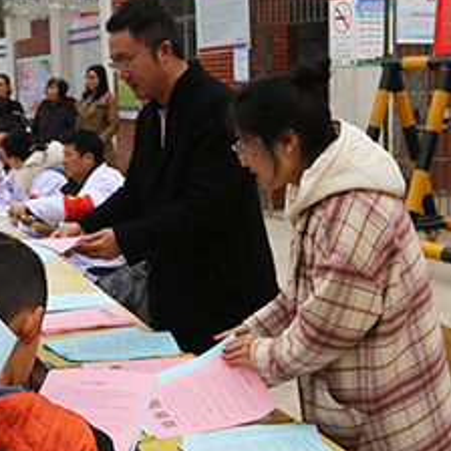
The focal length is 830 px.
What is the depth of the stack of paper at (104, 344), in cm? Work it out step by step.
Edges: (51, 351), (174, 339)
Physical span ≈ 35.3 cm
Apparent span = √((174 - 51)² + (351 - 339)²) = 124 px
Distance = focal length × physical span / apparent span = 830 × 35.3 / 124 = 236.3 cm
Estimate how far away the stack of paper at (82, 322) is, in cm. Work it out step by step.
Edges: (41, 327), (134, 316)
Physical span ≈ 29.8 cm
Apparent span = √((134 - 41)² + (327 - 316)²) = 94 px
Distance = focal length × physical span / apparent span = 830 × 29.8 / 94 = 263.1 cm
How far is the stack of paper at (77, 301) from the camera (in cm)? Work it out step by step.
Edges: (46, 308), (116, 302)
Physical span ≈ 24.4 cm
Apparent span = √((116 - 46)² + (308 - 302)²) = 70 px
Distance = focal length × physical span / apparent span = 830 × 24.4 / 70 = 289.3 cm
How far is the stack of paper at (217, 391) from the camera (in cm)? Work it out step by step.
Edges: (143, 427), (273, 397)
Physical span ≈ 30.6 cm
Apparent span = √((273 - 143)² + (427 - 397)²) = 133 px
Distance = focal length × physical span / apparent span = 830 × 30.6 / 133 = 191.0 cm
